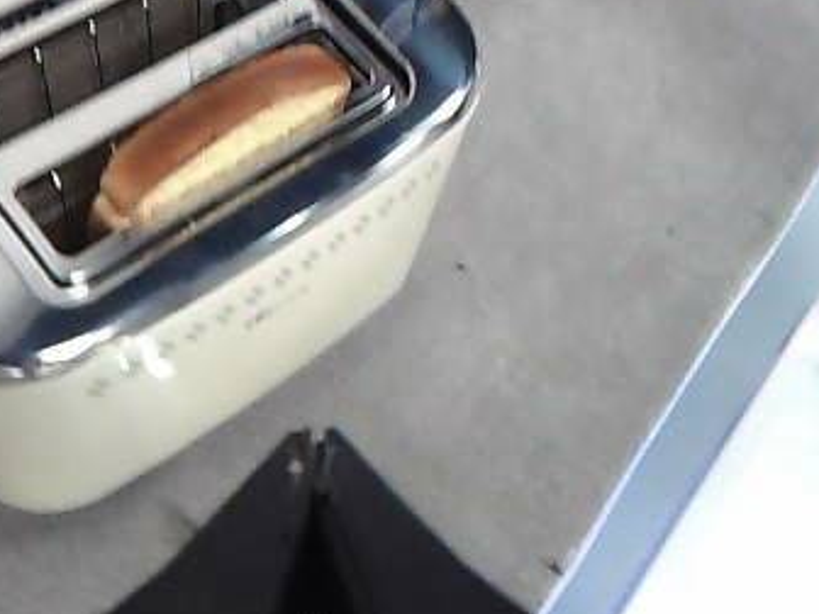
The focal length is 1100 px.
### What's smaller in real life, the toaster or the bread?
The bread.

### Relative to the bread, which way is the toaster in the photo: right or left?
Left.

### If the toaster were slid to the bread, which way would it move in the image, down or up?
Up.

